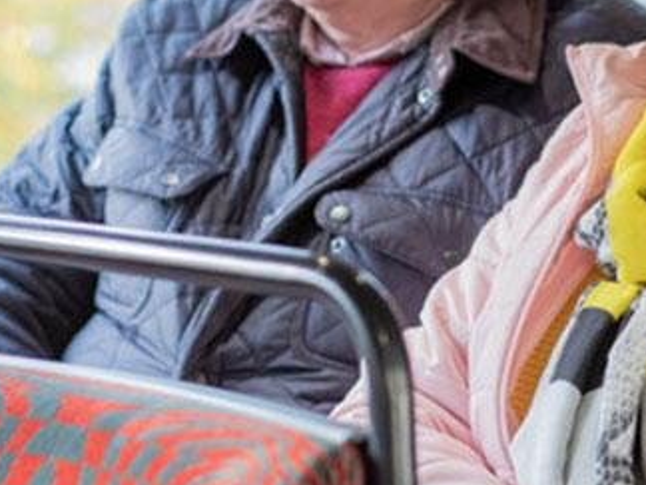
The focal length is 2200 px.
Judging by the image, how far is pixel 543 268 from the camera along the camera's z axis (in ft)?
6.82

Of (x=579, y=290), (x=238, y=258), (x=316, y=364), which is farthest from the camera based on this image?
(x=316, y=364)

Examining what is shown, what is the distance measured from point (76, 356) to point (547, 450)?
0.98 m

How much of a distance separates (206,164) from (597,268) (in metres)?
0.78

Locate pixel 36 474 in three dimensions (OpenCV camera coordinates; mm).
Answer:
(-195, 158, 1537)

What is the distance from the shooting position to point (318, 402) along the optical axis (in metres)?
2.56

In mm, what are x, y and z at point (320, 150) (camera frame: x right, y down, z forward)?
(-4, -113, 2709)

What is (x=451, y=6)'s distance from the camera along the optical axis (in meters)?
2.78

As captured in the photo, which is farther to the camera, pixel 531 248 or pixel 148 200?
pixel 148 200

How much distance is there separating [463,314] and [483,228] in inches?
8.5

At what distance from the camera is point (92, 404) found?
5.10 feet

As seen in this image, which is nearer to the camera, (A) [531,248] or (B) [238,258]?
(B) [238,258]

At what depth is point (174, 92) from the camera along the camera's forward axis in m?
2.83

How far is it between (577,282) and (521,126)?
54 centimetres

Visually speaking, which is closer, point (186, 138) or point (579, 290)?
point (579, 290)

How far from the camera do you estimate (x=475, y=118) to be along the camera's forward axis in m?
2.61

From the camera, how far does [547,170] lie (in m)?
2.24

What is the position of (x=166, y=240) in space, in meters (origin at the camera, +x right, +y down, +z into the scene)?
(-0.11, 0.00, 1.53)

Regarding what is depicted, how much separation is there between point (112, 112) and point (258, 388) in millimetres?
503

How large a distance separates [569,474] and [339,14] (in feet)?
3.29

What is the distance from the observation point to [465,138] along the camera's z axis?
260 cm

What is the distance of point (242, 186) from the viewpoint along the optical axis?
2.73 meters

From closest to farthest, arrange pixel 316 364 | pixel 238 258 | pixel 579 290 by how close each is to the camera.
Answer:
1. pixel 238 258
2. pixel 579 290
3. pixel 316 364
